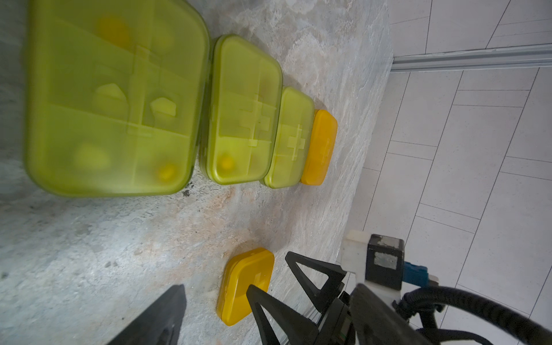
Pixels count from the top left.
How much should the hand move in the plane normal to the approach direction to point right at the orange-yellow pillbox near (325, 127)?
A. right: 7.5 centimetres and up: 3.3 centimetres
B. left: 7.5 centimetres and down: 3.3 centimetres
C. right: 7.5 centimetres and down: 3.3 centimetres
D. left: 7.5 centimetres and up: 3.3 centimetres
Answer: A. right: 7.5 centimetres and up: 3.3 centimetres
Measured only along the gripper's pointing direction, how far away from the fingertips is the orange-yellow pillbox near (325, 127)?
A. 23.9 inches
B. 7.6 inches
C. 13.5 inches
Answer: B. 7.6 inches
